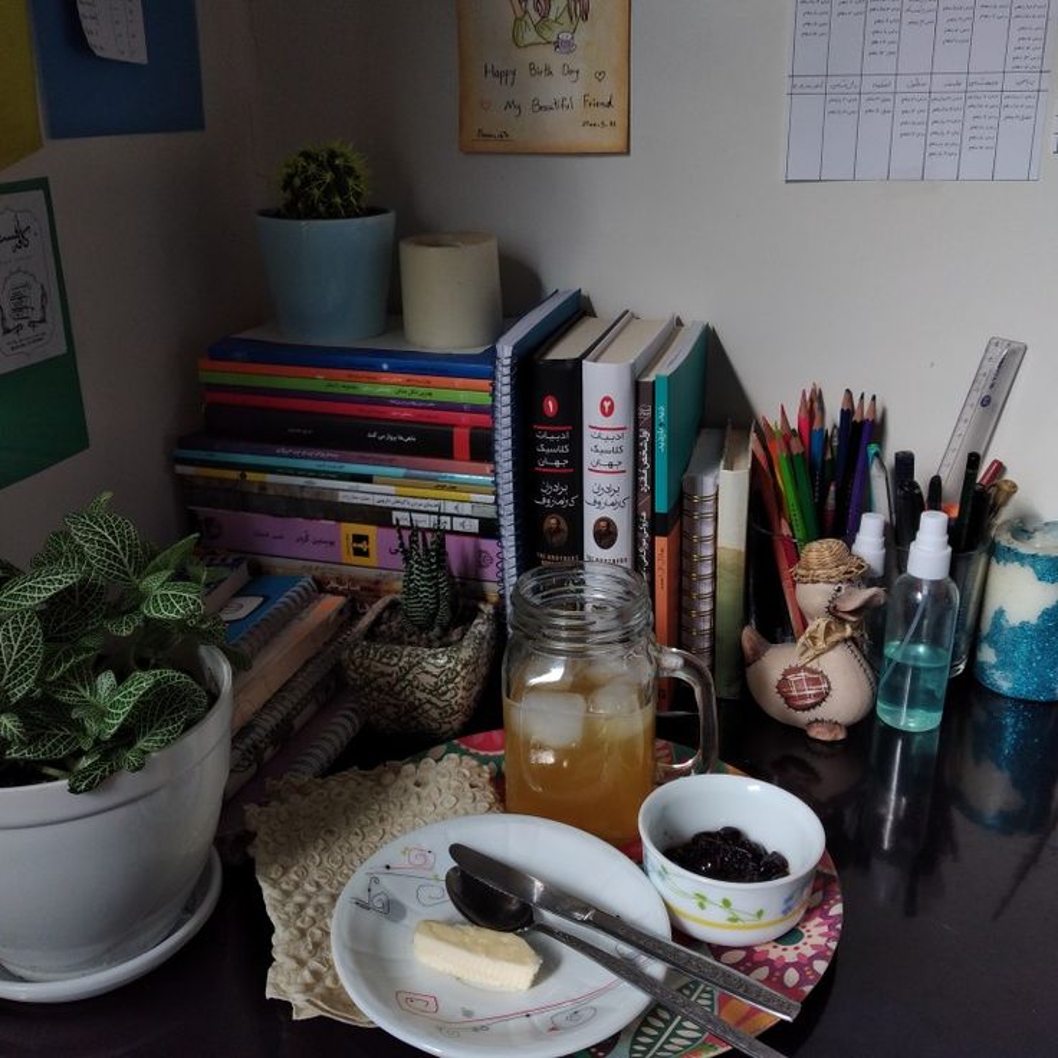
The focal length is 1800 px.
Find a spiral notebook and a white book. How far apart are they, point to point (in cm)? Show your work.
Spiral notebook: pixel (511, 424), depth ~ 117.8 cm
White book: pixel (613, 436), depth ~ 116.7 cm
Difference across the image ~ 6.7 cm
Depth difference = 117.8 - 116.7 = 1.1 cm
Total distance = sqrt(difference across the image**2 + depth difference**2) = sqrt(6.7**2 + 1.1**2) = 6.8 cm
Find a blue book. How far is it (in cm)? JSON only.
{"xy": [355, 354], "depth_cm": 122.7}
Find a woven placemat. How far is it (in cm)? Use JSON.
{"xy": [335, 850], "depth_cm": 106.0}
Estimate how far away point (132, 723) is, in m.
0.94
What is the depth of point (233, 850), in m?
1.07
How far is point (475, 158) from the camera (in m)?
1.29
